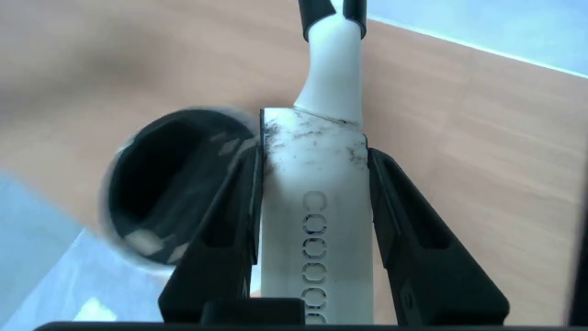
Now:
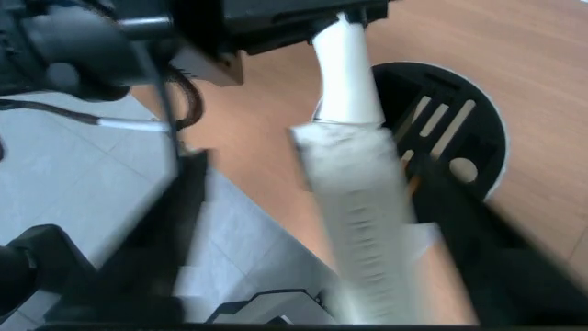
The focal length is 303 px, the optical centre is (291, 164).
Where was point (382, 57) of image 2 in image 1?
[243, 88]
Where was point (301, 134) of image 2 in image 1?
moved
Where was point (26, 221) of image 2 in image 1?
out of view
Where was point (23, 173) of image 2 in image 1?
out of view
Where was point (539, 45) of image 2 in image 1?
[373, 67]
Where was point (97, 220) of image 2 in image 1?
out of view
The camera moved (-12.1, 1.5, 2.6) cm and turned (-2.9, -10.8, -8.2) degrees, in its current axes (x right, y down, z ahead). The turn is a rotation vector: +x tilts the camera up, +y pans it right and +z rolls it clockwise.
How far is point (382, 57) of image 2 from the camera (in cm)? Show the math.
Match in image 1: (243, 88)
Lens distortion: small
With the camera's turn undone = (243, 88) rotated by (2.9, 10.8, 8.2) degrees = (313, 70)
Parallax in x = 313 - 382 = -69 px
Pixels from centre = 313 - 291 = 22 px
Depth = (focal length × move right - pixels from centre × move ahead) / parallax = (303 × (-12.1) - 22 × 2.6) / (-69) = (-3666.3 - 57.2) / (-69) = -3723.5 / (-69) = 54.0 cm
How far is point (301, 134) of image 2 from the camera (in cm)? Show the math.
Match in image 1: it moved, so can't triangulate
Estimated depth ≈ 12.9 cm
